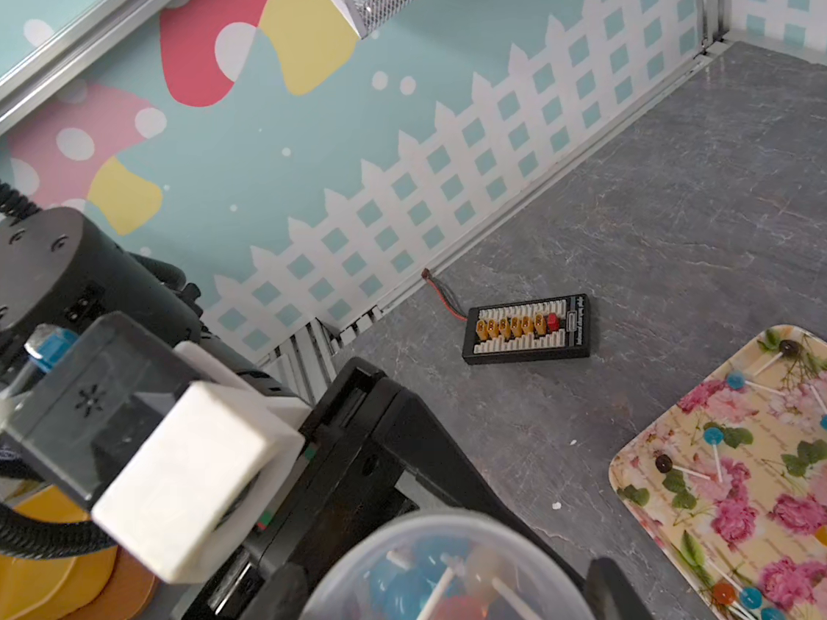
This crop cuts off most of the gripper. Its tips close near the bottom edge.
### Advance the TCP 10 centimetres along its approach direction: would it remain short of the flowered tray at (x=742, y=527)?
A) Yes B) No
A

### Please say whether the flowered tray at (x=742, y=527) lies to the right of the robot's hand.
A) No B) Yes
B

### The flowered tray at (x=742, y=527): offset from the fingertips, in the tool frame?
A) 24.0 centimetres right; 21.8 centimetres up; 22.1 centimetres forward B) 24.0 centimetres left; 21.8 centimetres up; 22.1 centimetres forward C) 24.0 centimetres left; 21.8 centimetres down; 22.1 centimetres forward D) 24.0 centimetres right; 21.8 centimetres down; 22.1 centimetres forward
D

